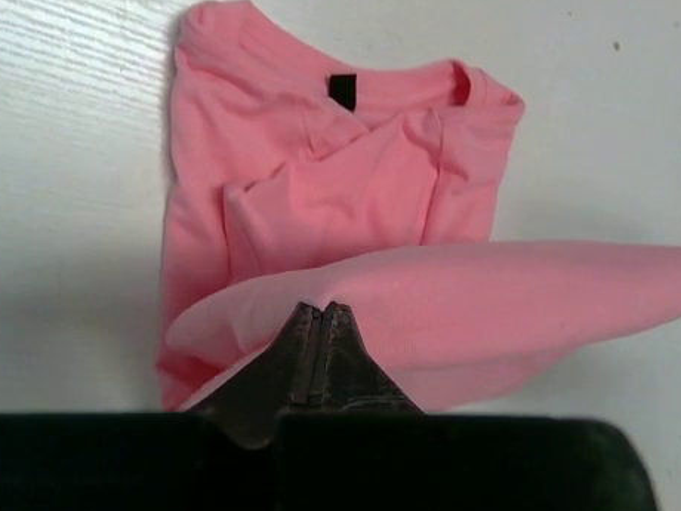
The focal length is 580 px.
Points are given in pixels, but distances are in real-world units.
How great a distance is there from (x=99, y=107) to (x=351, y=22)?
5.55 inches

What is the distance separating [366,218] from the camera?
342 millimetres

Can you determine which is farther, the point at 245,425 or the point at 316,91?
the point at 316,91

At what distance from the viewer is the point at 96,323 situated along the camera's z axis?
0.284 metres

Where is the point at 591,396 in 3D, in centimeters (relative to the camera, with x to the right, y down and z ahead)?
(21.4, 12.0, 49.1)

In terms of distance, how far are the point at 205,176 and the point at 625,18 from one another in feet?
1.106

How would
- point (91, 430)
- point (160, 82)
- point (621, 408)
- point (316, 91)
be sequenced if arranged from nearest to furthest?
point (91, 430) < point (160, 82) < point (316, 91) < point (621, 408)

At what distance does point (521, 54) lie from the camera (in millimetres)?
381

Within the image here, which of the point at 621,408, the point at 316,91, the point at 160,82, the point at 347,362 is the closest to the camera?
the point at 347,362

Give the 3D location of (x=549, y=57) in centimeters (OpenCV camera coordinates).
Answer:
(14.4, -13.6, 39.4)

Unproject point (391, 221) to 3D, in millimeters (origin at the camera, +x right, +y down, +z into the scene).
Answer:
(31, -21, 352)

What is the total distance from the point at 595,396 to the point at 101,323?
0.404m

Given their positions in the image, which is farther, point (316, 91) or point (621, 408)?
point (621, 408)

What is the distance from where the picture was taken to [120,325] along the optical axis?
29.0 centimetres

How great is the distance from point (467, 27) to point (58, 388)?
0.306 meters

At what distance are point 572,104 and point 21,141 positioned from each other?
1.149 feet

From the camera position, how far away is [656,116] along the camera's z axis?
0.462 m

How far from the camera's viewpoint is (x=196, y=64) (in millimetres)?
275

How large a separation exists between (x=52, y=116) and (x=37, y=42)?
31 millimetres

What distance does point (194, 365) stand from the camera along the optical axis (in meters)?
0.299

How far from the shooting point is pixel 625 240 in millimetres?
473

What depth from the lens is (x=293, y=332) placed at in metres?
0.119

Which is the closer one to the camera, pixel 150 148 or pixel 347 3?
pixel 150 148
